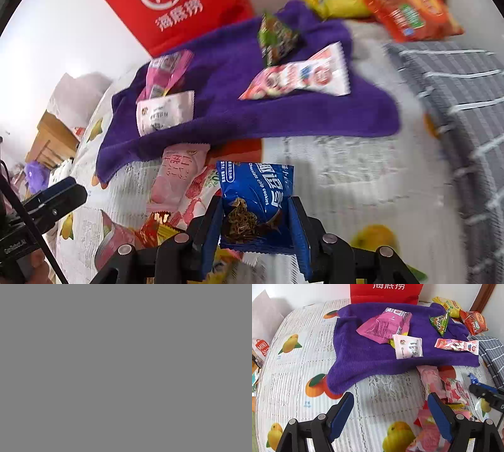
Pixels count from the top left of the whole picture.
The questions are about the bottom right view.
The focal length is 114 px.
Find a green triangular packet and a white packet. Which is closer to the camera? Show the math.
Green triangular packet: pixel (439, 322), depth ≈ 29.0 cm
White packet: pixel (408, 347), depth ≈ 20.7 cm
Depths: 20.7 < 29.0
Closer: white packet
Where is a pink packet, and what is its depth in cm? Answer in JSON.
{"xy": [385, 326], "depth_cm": 23.0}
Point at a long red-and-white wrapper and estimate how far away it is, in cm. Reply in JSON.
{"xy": [457, 345], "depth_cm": 24.9}
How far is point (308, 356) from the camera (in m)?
0.206
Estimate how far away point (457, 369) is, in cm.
24.8
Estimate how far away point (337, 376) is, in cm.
16.8
